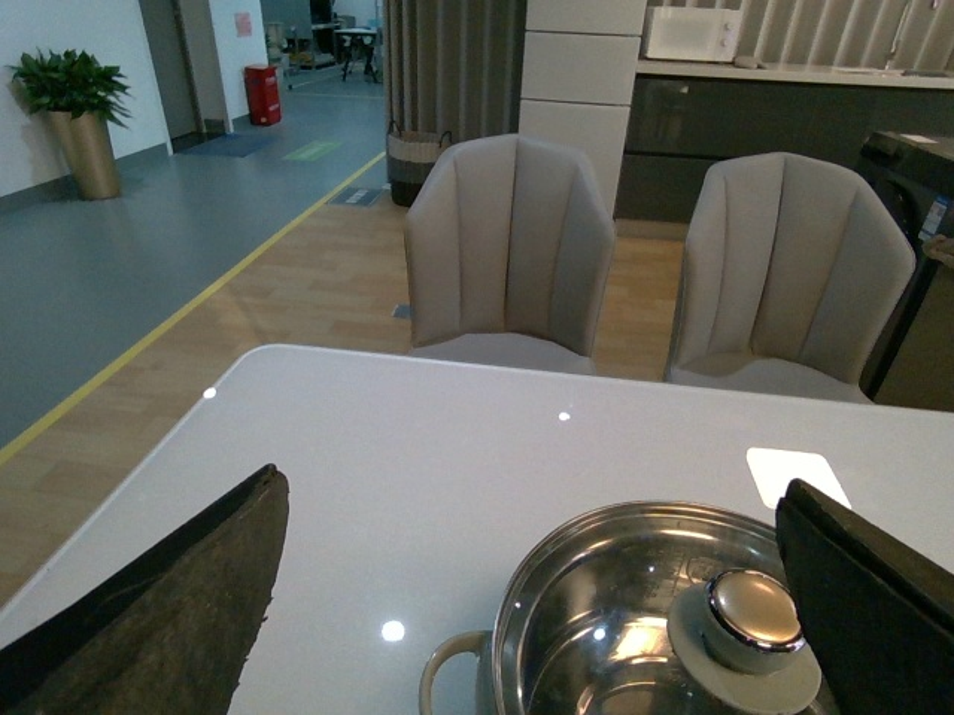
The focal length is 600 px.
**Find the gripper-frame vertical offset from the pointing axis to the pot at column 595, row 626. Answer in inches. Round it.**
down by 11 inches

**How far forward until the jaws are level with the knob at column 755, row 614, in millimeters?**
95 millimeters

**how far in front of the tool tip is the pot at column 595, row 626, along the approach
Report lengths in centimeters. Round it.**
17 centimeters

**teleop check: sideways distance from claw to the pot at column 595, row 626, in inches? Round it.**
right by 3 inches

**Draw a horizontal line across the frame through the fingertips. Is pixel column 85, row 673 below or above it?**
below

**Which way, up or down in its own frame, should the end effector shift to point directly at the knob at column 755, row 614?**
down

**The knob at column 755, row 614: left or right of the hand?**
right

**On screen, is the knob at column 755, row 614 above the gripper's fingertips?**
no

